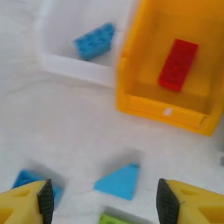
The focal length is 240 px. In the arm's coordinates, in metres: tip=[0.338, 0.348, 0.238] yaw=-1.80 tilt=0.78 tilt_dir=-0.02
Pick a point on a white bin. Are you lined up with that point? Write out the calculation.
White bin: at (74, 67)
Where the gripper would land if lowered straight down: (140, 181)
Gap right in the picture ~ -0.077 m
Gap up in the picture ~ 0.150 m
Picture right, in the arm's axes = (cos(yaw), sin(yaw)) = (cos(-1.80), sin(-1.80)) = (-0.227, -0.974)
Picture up, in the arm's axes = (-sin(yaw), cos(yaw)) = (0.974, -0.227)
Move = gap right * picture right + gap up * picture up = -0.077 * (-0.227, -0.974) + 0.150 * (0.974, -0.227) = (0.164, 0.041) m
Goal = tip + move = (0.338, 0.348) + (0.164, 0.041) = (0.502, 0.389) m
Length of the move = sqrt(0.164**2 + 0.041**2) = 0.169 m
Lined up (within 0.02 m)? 0.169 >= 0.02, so no
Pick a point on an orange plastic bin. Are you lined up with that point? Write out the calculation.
Orange plastic bin: at (139, 106)
Where the gripper would land if lowered straight down: (140, 181)
Gap right in the picture ~ 0.007 m
Gap up in the picture ~ 0.089 m
Picture right, in the arm's axes = (cos(yaw), sin(yaw)) = (cos(-1.80), sin(-1.80)) = (-0.227, -0.974)
Picture up, in the arm's axes = (-sin(yaw), cos(yaw)) = (0.974, -0.227)
Move = gap right * picture right + gap up * picture up = 0.007 * (-0.227, -0.974) + 0.089 * (0.974, -0.227) = (0.085, -0.027) m
Goal = tip + move = (0.338, 0.348) + (0.085, -0.027) = (0.423, 0.321) m
Length of the move = sqrt(0.085**2 + (-0.027)**2) = 0.089 m
Lined up (within 0.02 m)? 0.089 >= 0.02, so no
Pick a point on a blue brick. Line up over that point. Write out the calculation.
Blue brick: at (94, 41)
Where the gripper would land if lowered straight down: (140, 181)
Gap right in the picture ~ -0.052 m
Gap up in the picture ~ 0.196 m
Picture right, in the arm's axes = (cos(yaw), sin(yaw)) = (cos(-1.80), sin(-1.80)) = (-0.227, -0.974)
Picture up, in the arm's axes = (-sin(yaw), cos(yaw)) = (0.974, -0.227)
Move = gap right * picture right + gap up * picture up = -0.052 * (-0.227, -0.974) + 0.196 * (0.974, -0.227) = (0.203, 0.006) m
Goal = tip + move = (0.338, 0.348) + (0.203, 0.006) = (0.541, 0.354) m
Length of the move = sqrt(0.203**2 + 0.006**2) = 0.203 m
Already lined up (within 0.02 m)? 0.203 >= 0.02, so no
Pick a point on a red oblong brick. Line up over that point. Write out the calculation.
Red oblong brick: at (178, 65)
Where the gripper would land if lowered straight down: (140, 181)
Gap right in the picture ~ 0.061 m
Gap up in the picture ~ 0.145 m
Picture right, in the arm's axes = (cos(yaw), sin(yaw)) = (cos(-1.80), sin(-1.80)) = (-0.227, -0.974)
Picture up, in the arm's axes = (-sin(yaw), cos(yaw)) = (0.974, -0.227)
Move = gap right * picture right + gap up * picture up = 0.061 * (-0.227, -0.974) + 0.145 * (0.974, -0.227) = (0.127, -0.092) m
Goal = tip + move = (0.338, 0.348) + (0.127, -0.092) = (0.465, 0.256) m
Length of the move = sqrt(0.127**2 + (-0.092)**2) = 0.157 m
Already lined up (within 0.02 m)? 0.157 >= 0.02, so no
